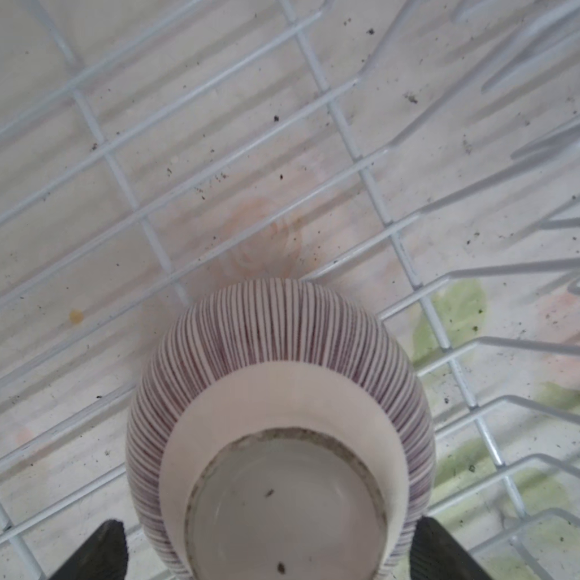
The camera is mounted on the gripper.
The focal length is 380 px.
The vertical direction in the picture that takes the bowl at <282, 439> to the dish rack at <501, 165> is up.
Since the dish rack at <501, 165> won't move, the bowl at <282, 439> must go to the right in the image to meet it.
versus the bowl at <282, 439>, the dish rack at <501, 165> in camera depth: farther
